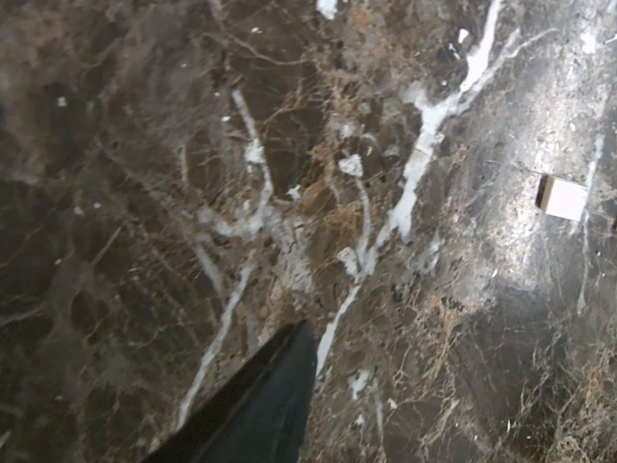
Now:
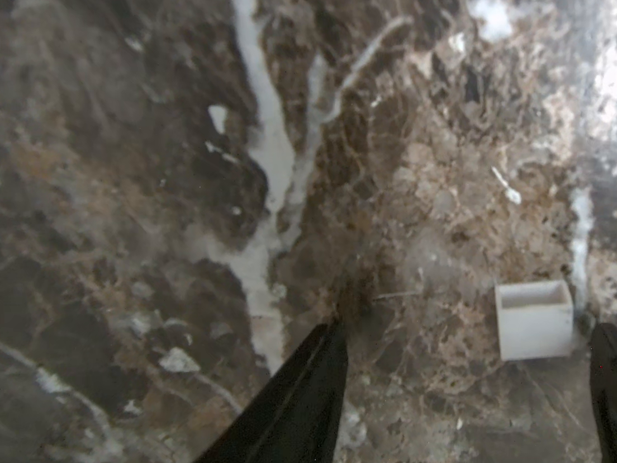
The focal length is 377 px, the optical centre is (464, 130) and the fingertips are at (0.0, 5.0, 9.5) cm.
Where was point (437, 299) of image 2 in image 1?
[517, 173]
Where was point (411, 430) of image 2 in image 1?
[464, 269]
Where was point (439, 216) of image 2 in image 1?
[536, 124]
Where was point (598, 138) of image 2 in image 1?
[613, 112]
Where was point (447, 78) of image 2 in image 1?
[564, 60]
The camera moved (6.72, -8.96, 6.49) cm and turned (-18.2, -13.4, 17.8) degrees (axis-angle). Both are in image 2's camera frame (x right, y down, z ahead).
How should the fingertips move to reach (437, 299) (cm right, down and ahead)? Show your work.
In image 1: (517, 173)
Lens distortion: small
Corrected for the turn = (517, 173) rotated by (18.2, 13.4, -17.8) degrees = (606, 17)
Shift in y = 17 − 299 = -282 px
Pixels from centre = 17 − 130 = -113 px
Depth = (focal length × move down − pixels from centre × move ahead) ÷ shift = (377 × (-8.96) − (-113) × 6.49) ÷ (-282) = (-3377.92 − (-733.37)) ÷ (-282) = -2644.55 ÷ (-282) = 9.4 cm
Right of the camera ≈ -0.7 cm
Down from the camera ≈ 4.0 cm
From the fingertips = (right, down, depth) − fingertips = (-0.7, 4.0, 9.4) − (0.0, 5.0, 9.5) = (-0.7, -1.0, -0.1) cm
Is that point where the fingertips would close? maybe
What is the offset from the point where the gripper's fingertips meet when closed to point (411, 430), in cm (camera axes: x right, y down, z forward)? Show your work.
In image 1: (464, 269)
Lens distortion: small
Corrected for the turn = (464, 269) rotated by (18.2, 13.4, -17.8) degrees = (574, 127)
Shift in y = 127 − 430 = -303 px
Pixels from centre = 127 − 130 = -3 px
Depth = (focal length × move down − pixels from centre × move ahead) ÷ shift = (377 × (-8.96) − (-3) × 6.49) ÷ (-303) = (-3377.92 − (-19.47)) ÷ (-303) = -3358.45 ÷ (-303) = 11.1 cm
Right of the camera ≈ -1.6 cm
Down from the camera ≈ 8.3 cm
From the fingertips = (right, down, depth) − fingertips = (-1.6, 8.3, 11.1) − (0.0, 5.0, 9.5) = (-1.6, 3.3, 1.6) cm
Is that point where the fingertips would close? no
